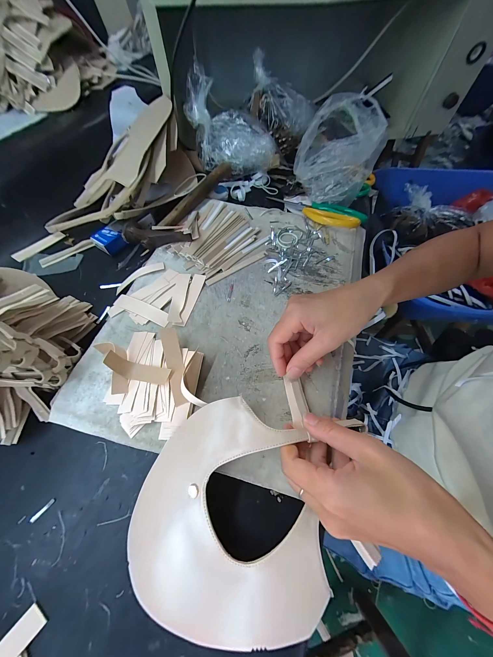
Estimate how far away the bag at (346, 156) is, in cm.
39.3
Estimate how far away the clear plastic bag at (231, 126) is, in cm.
42.7
